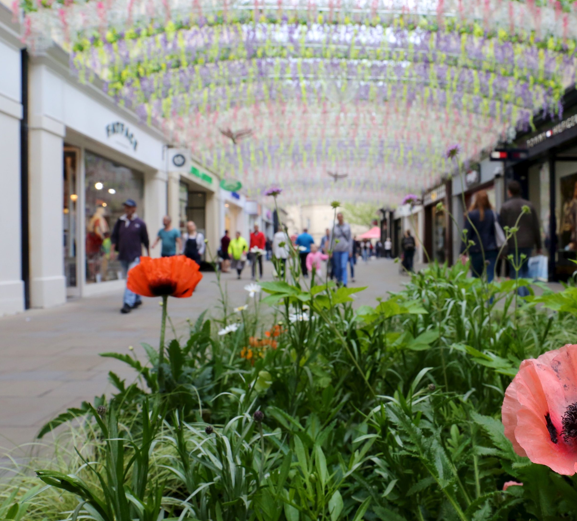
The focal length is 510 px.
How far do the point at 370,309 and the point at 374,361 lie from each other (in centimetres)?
21

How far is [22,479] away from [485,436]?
1372mm

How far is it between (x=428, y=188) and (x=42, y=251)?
21322 mm

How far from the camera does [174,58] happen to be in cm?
1073

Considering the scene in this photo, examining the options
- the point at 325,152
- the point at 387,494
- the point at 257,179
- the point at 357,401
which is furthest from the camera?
the point at 257,179

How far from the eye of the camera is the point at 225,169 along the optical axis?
866 inches

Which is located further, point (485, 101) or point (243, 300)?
point (485, 101)

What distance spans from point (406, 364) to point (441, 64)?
35.0ft

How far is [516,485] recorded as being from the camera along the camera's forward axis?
1.10 m

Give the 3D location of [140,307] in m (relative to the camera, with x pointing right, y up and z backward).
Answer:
(-2.62, -0.83, -8.98)

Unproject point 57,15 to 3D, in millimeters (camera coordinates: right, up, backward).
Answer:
(-3547, 3759, -7802)

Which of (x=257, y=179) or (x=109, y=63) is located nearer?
(x=109, y=63)

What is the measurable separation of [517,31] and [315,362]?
360 inches

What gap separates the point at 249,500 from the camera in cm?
109

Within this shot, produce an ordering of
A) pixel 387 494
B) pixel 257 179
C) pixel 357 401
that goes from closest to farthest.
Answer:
pixel 387 494 → pixel 357 401 → pixel 257 179

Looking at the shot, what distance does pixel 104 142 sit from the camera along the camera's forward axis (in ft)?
38.0

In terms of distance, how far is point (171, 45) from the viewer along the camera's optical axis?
33.4ft

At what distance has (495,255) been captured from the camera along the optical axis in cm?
728

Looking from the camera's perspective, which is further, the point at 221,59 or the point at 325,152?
the point at 325,152

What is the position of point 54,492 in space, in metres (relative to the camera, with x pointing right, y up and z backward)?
(-0.63, -0.63, -1.38)

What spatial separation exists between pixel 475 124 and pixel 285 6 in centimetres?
874

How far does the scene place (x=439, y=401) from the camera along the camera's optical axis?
145 cm

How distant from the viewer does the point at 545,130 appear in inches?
499
